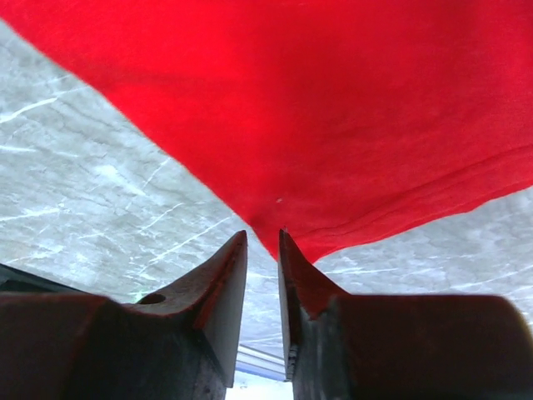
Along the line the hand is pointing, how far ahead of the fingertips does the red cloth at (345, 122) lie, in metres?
0.015 meters
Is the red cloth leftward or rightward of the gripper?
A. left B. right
B. right
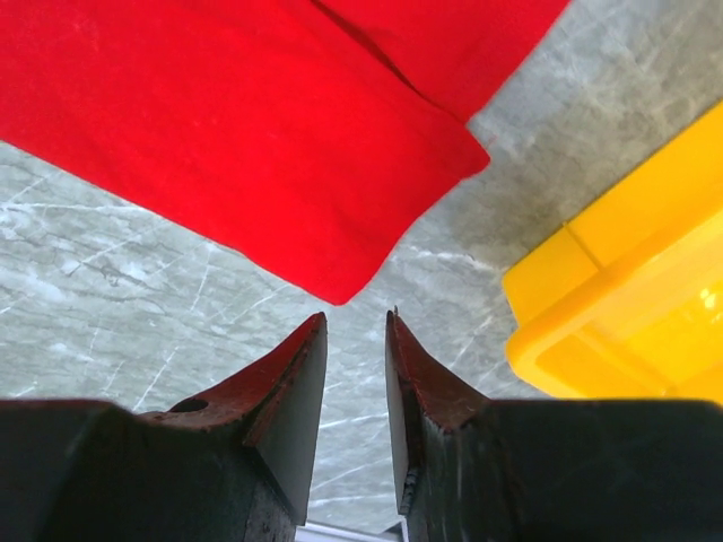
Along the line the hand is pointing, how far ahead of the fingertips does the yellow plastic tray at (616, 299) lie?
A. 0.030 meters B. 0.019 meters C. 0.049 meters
A. 0.030 meters
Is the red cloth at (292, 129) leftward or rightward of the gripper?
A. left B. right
A. left
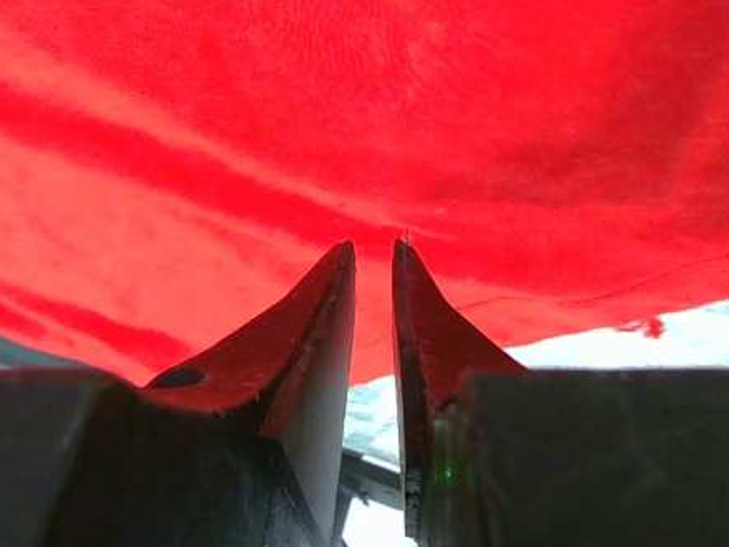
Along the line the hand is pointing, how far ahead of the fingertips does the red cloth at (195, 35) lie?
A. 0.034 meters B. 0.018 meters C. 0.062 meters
A. 0.034 meters
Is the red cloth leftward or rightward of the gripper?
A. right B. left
B. left
